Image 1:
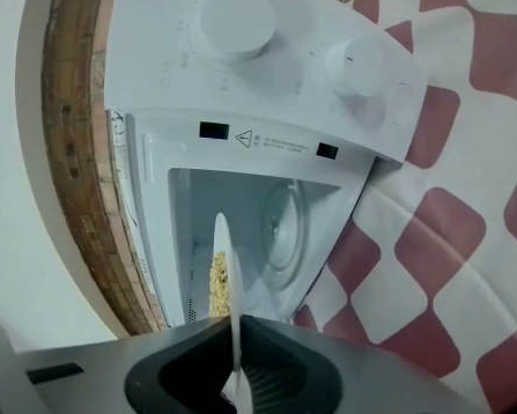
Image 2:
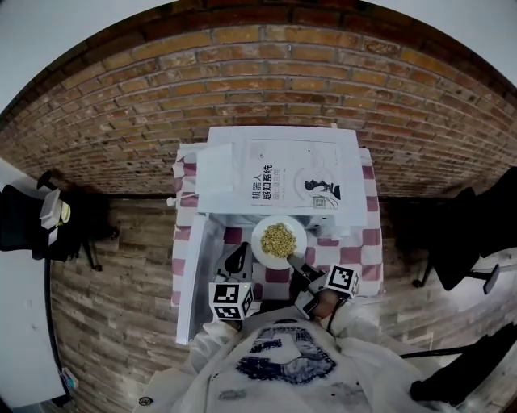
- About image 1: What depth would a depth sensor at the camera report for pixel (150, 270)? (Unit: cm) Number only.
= 17.5
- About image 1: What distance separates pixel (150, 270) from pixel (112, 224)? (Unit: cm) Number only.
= 49.7
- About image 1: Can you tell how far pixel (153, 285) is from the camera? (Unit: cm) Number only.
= 18.5
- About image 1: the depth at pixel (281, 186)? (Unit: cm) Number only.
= 34.4
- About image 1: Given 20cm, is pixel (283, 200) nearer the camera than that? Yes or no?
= No.
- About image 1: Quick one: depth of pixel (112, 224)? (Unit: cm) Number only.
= 49.2
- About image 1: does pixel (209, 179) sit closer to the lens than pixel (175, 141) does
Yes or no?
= No.
